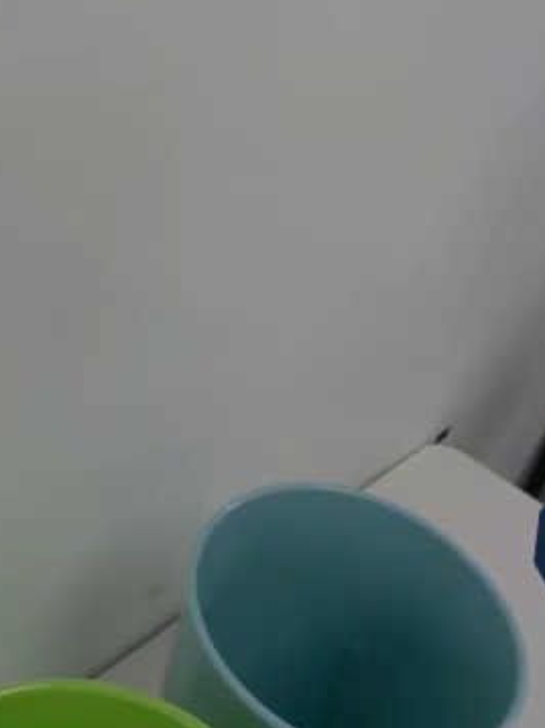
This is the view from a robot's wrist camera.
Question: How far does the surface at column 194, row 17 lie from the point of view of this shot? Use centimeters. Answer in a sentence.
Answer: The surface at column 194, row 17 lies at roughly 35.0 centimetres from the camera.

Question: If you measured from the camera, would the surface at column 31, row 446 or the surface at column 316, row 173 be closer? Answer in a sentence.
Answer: In the depth comparison of the surface at column 31, row 446 and the surface at column 316, row 173, the closer one is the surface at column 31, row 446.

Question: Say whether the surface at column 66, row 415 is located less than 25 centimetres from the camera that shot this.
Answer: No.

